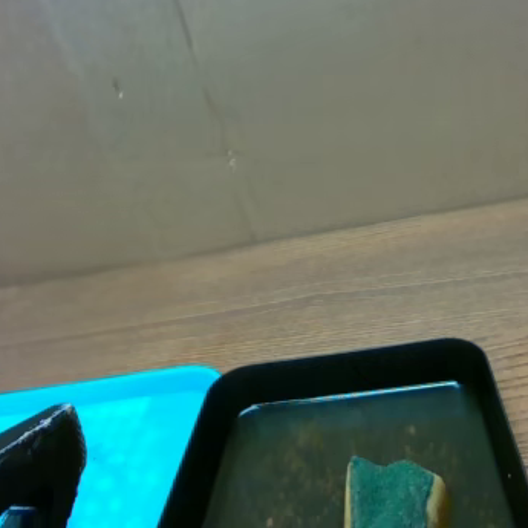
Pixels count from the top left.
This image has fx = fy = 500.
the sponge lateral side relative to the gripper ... Right.
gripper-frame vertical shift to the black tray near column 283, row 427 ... Down: 183 millimeters.
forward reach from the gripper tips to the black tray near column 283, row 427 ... 190 millimeters.
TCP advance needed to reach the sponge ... 103 millimeters.
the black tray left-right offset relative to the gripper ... Left: 25 millimeters.
